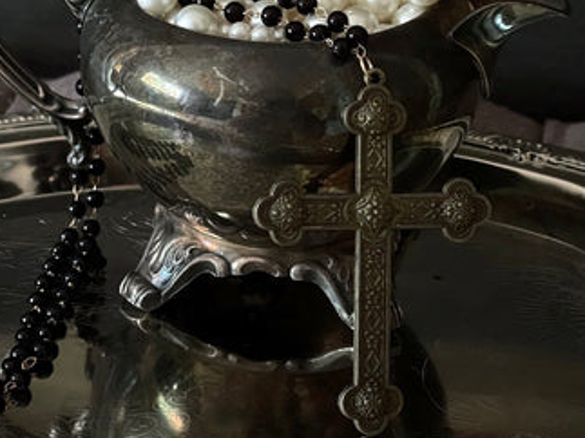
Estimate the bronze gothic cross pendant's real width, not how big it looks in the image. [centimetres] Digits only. 5.3
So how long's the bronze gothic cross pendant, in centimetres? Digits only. 9.3
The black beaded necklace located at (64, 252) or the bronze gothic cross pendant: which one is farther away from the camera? black beaded necklace
